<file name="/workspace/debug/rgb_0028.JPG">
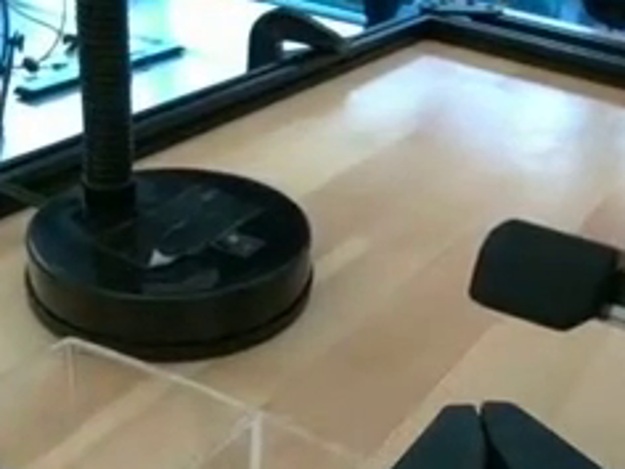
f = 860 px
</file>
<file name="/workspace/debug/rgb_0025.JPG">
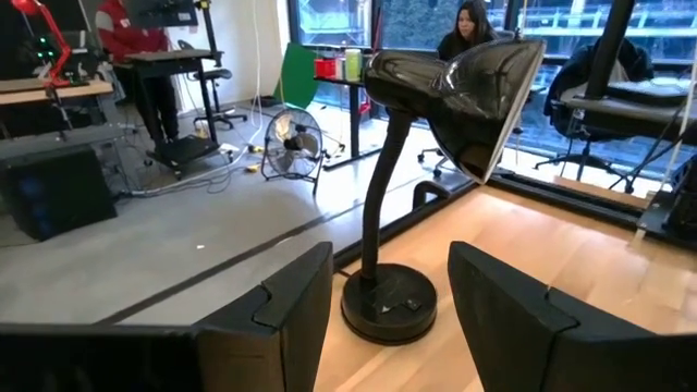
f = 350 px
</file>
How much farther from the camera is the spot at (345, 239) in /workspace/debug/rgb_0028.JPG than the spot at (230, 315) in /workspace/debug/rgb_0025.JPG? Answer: 38.4 cm
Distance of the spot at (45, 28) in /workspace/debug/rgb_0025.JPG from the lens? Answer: 246.8 cm
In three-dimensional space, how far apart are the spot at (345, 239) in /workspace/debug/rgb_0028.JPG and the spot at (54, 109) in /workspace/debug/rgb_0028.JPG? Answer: 256.1 cm
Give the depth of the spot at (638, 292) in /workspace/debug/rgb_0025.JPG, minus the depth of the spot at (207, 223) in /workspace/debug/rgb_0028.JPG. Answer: 11.2 cm
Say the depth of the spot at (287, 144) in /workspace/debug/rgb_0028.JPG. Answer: 55.4 cm
